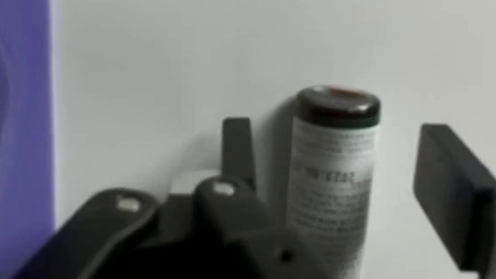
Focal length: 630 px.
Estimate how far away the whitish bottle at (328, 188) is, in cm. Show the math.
Actual size ≈ 2.4 cm
Edges: (287, 184), (371, 194)
Apparent size = √((371 − 287)² + (194 − 184)²) = 85 px
Distance = focal length × actual size / apparent size = 630 × 2.4 / 85 = 17.8 cm
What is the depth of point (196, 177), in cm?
17.1
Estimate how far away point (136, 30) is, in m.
0.168
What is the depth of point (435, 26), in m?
0.196
